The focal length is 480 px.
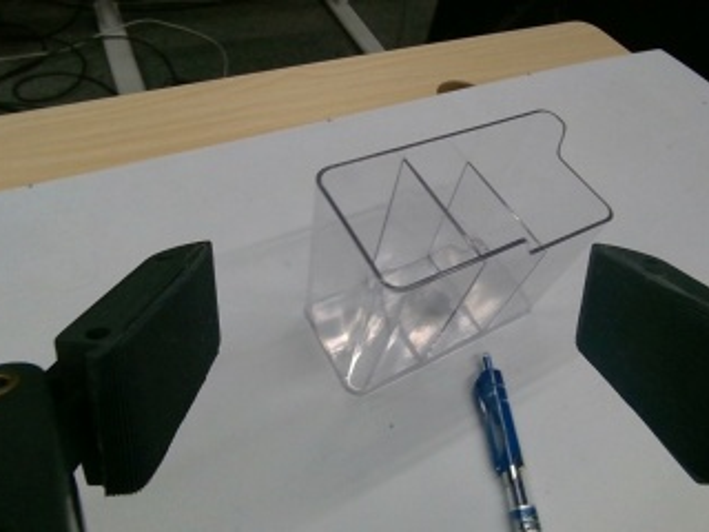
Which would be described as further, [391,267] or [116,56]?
[116,56]

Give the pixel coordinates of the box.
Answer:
(453, 249)

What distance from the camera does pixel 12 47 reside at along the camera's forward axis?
1.238 m

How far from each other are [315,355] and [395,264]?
0.071 meters

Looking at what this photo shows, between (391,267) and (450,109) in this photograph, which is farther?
(450,109)

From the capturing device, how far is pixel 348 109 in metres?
0.398

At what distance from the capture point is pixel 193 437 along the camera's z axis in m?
0.221

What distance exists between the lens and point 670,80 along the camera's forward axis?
0.463 metres

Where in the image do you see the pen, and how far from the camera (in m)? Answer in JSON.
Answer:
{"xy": [501, 444], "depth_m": 0.228}

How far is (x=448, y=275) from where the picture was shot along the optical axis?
0.554ft

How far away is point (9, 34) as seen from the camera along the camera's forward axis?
1265mm

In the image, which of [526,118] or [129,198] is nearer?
[526,118]

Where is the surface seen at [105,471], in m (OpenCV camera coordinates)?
(-0.036, 0.030, 0.070)

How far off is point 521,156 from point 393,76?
0.758 feet

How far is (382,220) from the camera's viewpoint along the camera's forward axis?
226 millimetres

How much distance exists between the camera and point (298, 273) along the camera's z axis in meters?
0.279

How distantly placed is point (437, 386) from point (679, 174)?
0.290 meters

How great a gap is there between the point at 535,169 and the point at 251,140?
0.636ft

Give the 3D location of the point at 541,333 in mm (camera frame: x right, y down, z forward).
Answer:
(109, 39, 276)
